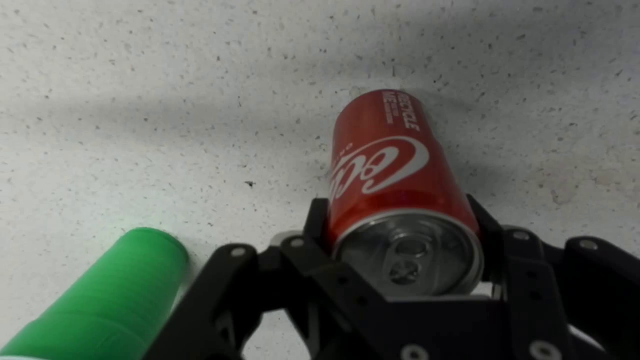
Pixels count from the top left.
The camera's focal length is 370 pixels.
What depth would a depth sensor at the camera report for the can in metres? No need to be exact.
Around 0.13 m.
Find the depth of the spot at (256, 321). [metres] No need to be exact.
Around 0.12 m.
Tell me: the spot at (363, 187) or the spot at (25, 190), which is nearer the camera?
The spot at (363, 187).
